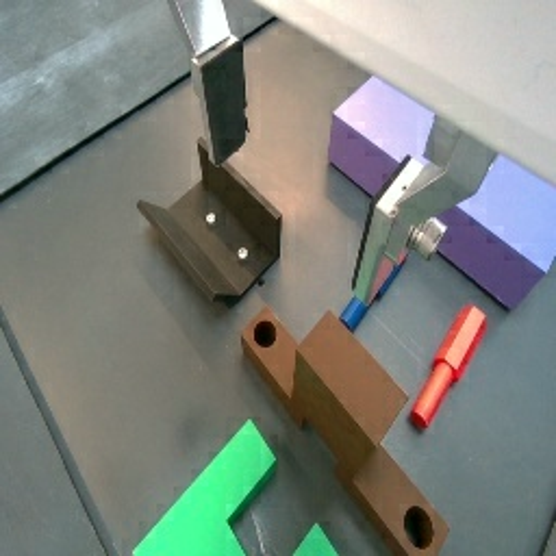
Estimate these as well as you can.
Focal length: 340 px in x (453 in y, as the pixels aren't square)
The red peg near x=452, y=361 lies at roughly 11.2 in from the camera.
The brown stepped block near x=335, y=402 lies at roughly 7.7 in from the camera.
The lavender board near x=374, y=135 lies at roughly 14.0 in from the camera.
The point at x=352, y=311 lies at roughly 12.1 in from the camera.
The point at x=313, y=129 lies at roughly 17.5 in from the camera.
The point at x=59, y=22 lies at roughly 16.1 in from the camera.
